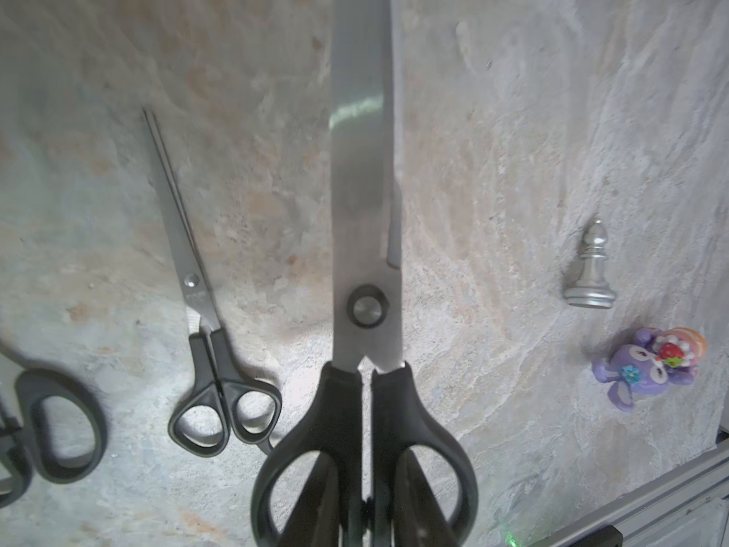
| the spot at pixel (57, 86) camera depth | 11.7 centimetres |
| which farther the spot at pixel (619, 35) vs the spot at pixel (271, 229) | the spot at pixel (619, 35) |
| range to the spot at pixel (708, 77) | 20.7 centimetres |
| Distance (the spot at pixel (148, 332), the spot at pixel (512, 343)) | 20.7 centimetres |
